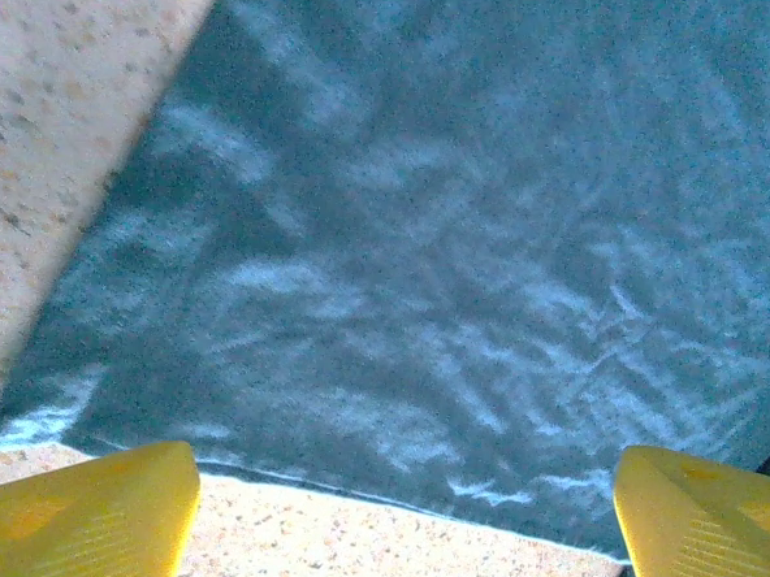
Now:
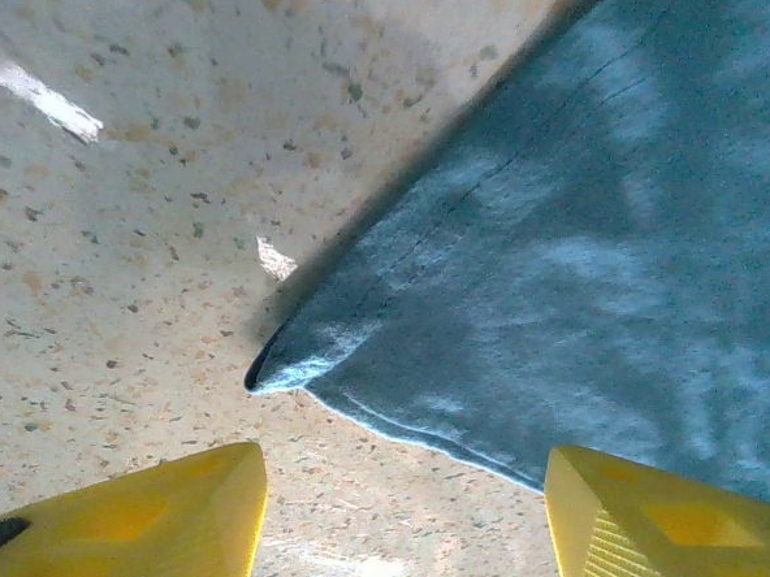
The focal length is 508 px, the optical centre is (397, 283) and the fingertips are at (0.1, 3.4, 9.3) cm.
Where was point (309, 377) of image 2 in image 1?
[56, 429]
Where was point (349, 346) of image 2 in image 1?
[79, 391]
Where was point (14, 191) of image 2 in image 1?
out of view
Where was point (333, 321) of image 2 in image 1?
[54, 371]
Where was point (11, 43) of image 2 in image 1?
out of view
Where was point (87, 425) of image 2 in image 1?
out of view
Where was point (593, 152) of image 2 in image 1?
[227, 194]
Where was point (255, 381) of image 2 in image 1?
out of view
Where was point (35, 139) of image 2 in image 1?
out of view
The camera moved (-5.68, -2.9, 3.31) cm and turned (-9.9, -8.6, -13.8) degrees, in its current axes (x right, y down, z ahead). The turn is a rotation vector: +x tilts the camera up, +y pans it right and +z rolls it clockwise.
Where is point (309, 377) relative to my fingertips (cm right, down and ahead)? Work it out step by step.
Same point in image 1: (56, 429)
Lens distortion: small
With the camera's turn undone = (56, 429) rotated by (9.9, 8.6, 13.8) degrees = (150, 263)
Disparity in x = 150 - 309 = -159 px
Pixels from centre = 150 - 397 = -247 px
Depth = (focal length * move right - pixels from centre * move ahead) / disparity = (508 * (-5.68) - (-247) * 3.31) / (-159) = (-2885.44 - (-817.57)) / (-159) = -2067.87 / (-159) = 13.0 cm
Right of the camera = (x - centre x) * depth / focal length = (309 - 397) * 13.0 / 508 = -2.3 cm
Down from the camera = (y - centre y) * depth / focal length = (377 - 283) * 13.0 / 508 = 2.4 cm
Offset = (right, down, depth) - fingertips = (-2.3, 2.4, 13.0) - (0.1, 3.4, 9.3) = (-2.4, -1.0, 3.7) cm
Between the fingers? no
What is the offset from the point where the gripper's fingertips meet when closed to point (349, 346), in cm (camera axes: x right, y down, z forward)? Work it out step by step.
Same point in image 1: (79, 391)
Lens distortion: small
With the camera's turn undone = (79, 391) rotated by (9.9, 8.6, 13.8) degrees = (174, 234)
Disparity in x = 174 - 349 = -175 px
Pixels from centre = 174 - 397 = -223 px
Depth = (focal length * move right - pixels from centre * move ahead) / disparity = (508 * (-5.68) - (-223) * 3.31) / (-175) = (-2885.44 - (-738.13)) / (-175) = -2147.31 / (-175) = 12.3 cm
Right of the camera = (x - centre x) * depth / focal length = (349 - 397) * 12.3 / 508 = -1.2 cm
Down from the camera = (y - centre y) * depth / focal length = (346 - 283) * 12.3 / 508 = 1.5 cm
Offset = (right, down, depth) - fingertips = (-1.2, 1.5, 12.3) - (0.1, 3.4, 9.3) = (-1.3, -1.9, 3.0) cm
Between the fingers? no
